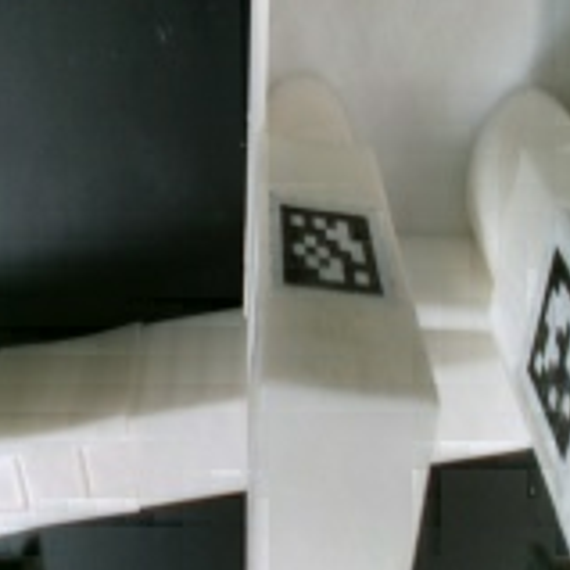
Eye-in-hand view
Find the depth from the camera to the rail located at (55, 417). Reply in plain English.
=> Close to 6.7 inches.
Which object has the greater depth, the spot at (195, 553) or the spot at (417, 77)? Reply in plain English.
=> I think the spot at (195, 553).
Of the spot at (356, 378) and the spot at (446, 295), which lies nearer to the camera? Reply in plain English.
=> The spot at (356, 378) is nearer.
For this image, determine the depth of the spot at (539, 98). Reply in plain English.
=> 6.8 inches, roughly.
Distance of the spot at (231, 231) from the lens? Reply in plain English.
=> Roughly 7.3 inches from the viewpoint.
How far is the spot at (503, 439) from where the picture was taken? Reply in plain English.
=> I'd say 7.0 inches.
